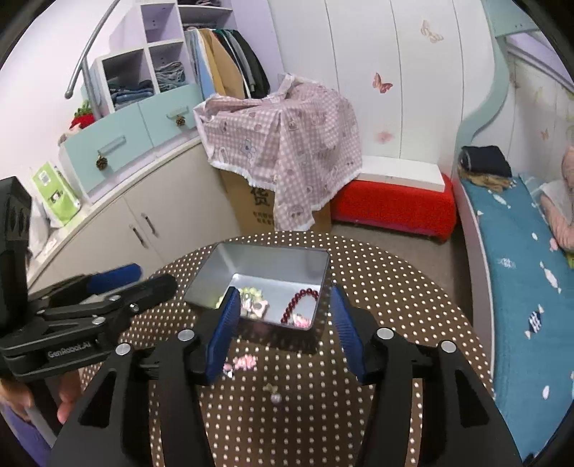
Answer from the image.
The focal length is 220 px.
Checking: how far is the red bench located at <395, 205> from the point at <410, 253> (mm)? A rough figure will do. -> 300 mm
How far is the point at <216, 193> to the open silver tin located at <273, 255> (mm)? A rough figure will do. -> 943 mm
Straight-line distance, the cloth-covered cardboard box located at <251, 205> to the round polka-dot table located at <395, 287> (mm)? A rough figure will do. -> 957 mm
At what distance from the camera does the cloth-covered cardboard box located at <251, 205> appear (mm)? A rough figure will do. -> 1129 mm
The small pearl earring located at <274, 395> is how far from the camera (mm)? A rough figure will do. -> 181 mm
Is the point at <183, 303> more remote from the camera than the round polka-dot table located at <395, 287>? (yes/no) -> yes
